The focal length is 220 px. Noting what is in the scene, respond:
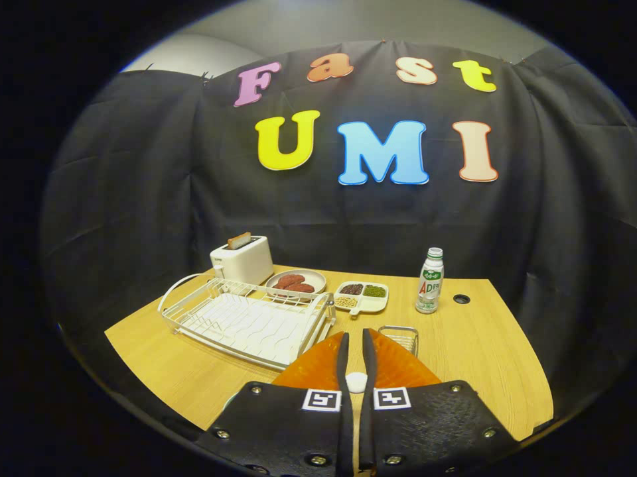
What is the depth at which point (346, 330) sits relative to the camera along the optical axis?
1.543ft

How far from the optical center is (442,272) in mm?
460

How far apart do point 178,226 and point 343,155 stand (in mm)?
882

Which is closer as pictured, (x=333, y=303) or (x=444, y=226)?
(x=333, y=303)

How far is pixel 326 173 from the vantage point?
818 mm

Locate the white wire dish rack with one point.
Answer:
(247, 321)

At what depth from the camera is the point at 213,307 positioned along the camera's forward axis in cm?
57.0

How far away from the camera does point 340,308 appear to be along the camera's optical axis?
57.1cm

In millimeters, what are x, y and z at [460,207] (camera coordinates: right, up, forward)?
(526, 144, 683)

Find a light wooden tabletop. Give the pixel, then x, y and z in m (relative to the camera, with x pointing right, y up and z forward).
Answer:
(472, 358), at (0.303, -0.286, 0.295)

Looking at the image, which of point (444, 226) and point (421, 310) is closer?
point (421, 310)

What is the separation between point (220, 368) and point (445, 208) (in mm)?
893

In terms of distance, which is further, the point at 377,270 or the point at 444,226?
the point at 377,270

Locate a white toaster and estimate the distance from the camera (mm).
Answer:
(242, 260), 643 mm

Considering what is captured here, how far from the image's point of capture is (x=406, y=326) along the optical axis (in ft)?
1.490

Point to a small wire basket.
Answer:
[401, 336]

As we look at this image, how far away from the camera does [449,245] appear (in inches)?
28.75

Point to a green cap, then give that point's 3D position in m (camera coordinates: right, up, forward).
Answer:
(435, 253), at (0.273, -0.039, 0.457)

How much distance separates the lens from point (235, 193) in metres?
0.954

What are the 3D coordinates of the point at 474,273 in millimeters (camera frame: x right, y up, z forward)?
(632, -165, 711)

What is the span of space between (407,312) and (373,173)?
571 mm

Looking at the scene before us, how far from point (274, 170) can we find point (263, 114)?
1.065 feet
